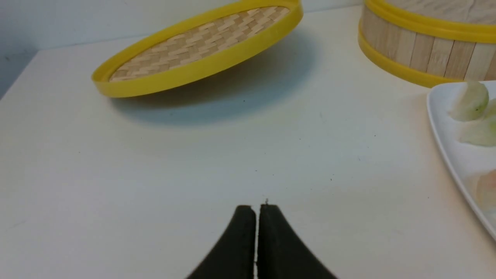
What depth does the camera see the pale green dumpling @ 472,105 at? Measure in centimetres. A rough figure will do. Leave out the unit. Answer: 31
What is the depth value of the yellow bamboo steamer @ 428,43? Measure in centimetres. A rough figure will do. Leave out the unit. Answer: 34
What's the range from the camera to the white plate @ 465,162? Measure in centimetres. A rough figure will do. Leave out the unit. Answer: 28
